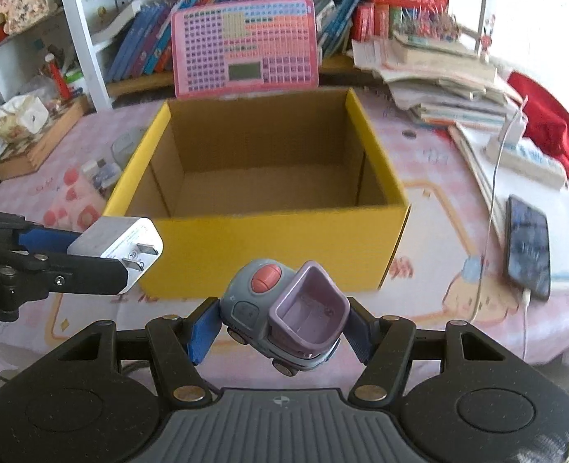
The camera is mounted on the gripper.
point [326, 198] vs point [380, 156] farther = Point [326, 198]
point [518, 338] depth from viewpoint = 24.9 cm
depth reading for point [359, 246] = 24.4 cm
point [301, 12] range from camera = 54.6 cm
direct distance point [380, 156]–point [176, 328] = 22.7 cm
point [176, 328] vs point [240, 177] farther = Point [240, 177]
